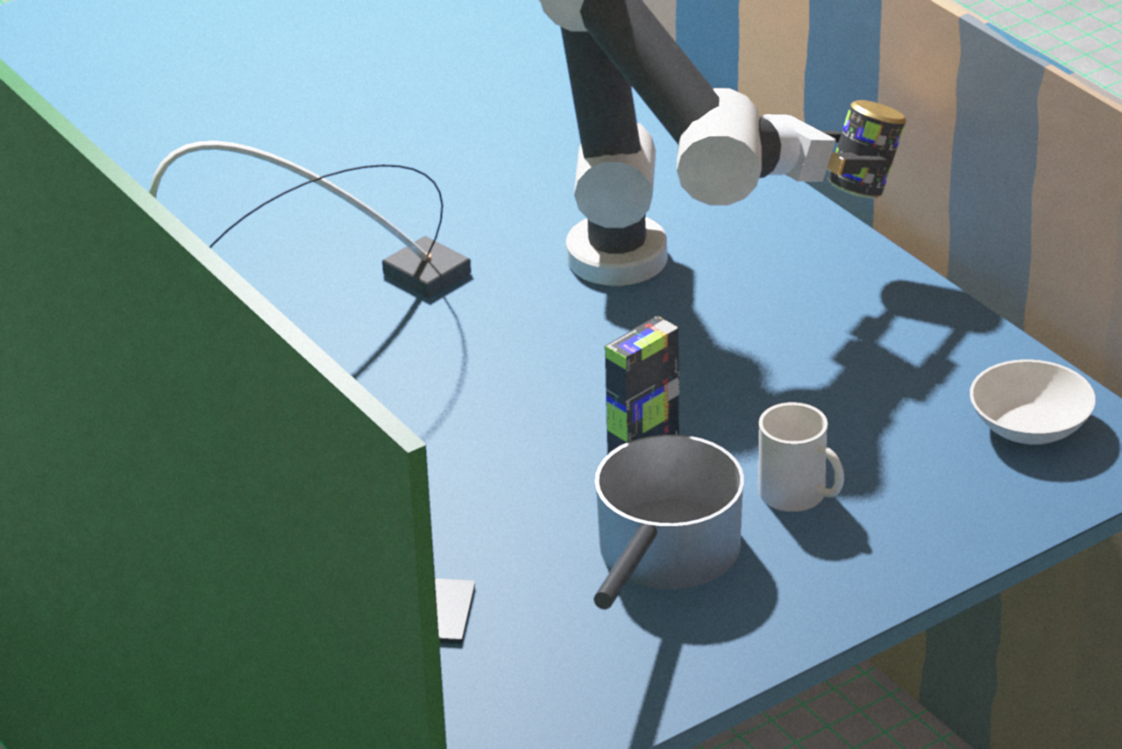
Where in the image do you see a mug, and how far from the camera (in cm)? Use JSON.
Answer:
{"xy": [795, 458], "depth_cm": 342.8}

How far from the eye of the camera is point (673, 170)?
410.1 cm

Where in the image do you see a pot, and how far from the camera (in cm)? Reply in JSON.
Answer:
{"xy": [667, 514], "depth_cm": 347.0}

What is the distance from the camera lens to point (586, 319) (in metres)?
3.81

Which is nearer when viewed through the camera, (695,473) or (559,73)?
(695,473)

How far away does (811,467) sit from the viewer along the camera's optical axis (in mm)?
3442

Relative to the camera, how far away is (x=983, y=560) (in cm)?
339.0

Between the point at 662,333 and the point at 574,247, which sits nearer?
the point at 662,333

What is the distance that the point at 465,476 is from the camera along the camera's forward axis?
11.636 ft

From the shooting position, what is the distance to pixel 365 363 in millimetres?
3744

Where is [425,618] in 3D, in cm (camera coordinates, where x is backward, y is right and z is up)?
(-283.2, -13.0, -23.5)

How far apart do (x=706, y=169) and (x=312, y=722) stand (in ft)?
2.80

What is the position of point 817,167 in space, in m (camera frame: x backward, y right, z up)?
(-3.680, 0.321, 0.260)

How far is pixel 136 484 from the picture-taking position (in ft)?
11.16

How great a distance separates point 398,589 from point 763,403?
917 millimetres

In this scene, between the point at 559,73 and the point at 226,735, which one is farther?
the point at 559,73

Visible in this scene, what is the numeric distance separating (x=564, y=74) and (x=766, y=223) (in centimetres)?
49.9

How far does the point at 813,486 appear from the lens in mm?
3461

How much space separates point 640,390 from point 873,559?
0.34 meters
